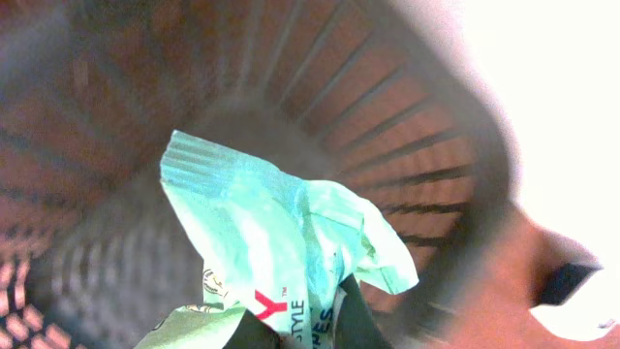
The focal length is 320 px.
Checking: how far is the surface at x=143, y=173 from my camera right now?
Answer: Its depth is about 0.390 metres.
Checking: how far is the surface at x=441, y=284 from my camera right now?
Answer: Its depth is about 0.220 metres.
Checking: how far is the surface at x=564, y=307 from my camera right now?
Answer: Its depth is about 0.531 metres.
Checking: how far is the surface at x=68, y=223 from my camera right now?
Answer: Its depth is about 0.337 metres.
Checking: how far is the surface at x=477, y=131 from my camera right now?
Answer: Its depth is about 0.254 metres.
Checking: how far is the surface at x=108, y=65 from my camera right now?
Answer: Its depth is about 0.217 metres.
